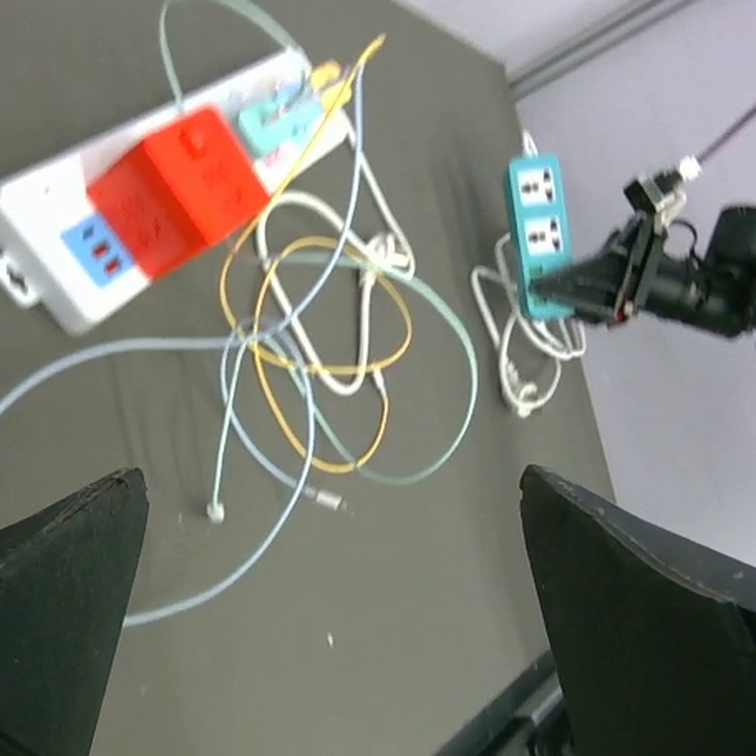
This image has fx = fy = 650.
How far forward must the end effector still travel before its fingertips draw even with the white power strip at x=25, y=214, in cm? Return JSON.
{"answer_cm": 18.7}
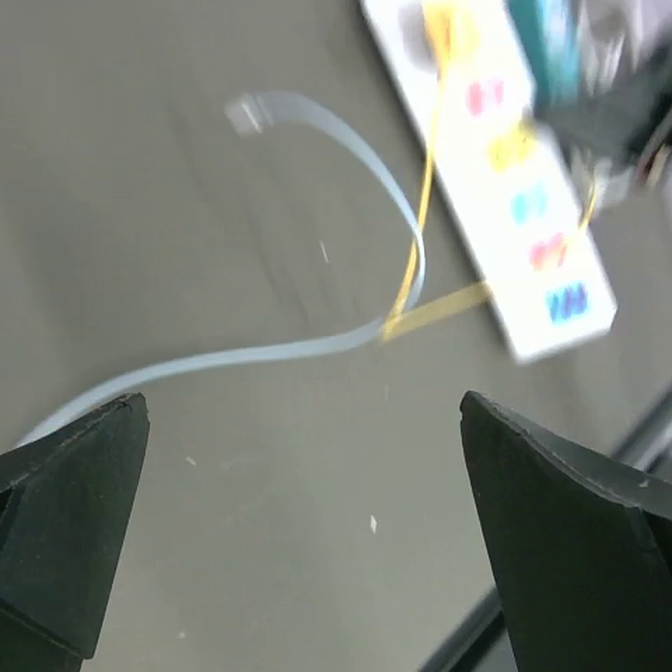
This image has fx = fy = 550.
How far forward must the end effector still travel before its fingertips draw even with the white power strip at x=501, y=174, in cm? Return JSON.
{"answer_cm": 26.7}
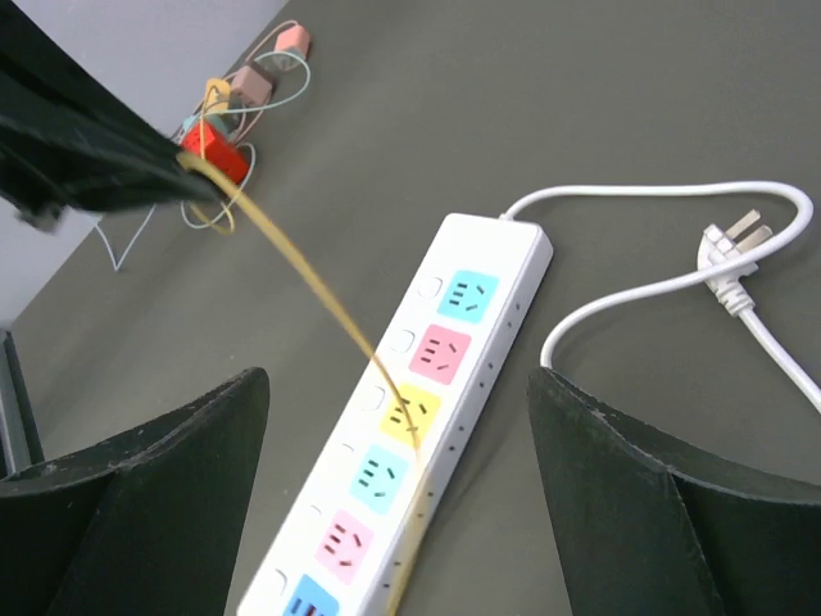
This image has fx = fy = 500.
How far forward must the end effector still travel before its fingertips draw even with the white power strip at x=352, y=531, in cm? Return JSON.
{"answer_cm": 0.9}
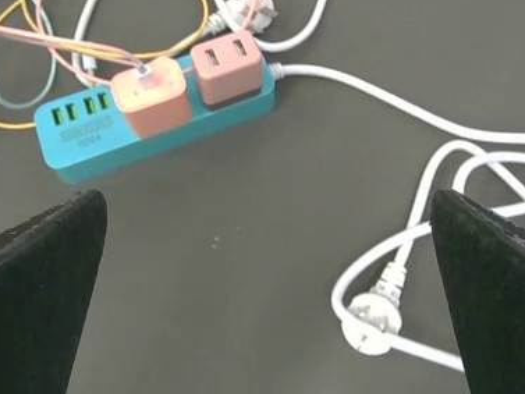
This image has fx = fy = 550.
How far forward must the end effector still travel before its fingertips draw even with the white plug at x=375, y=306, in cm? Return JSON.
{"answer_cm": 4.7}
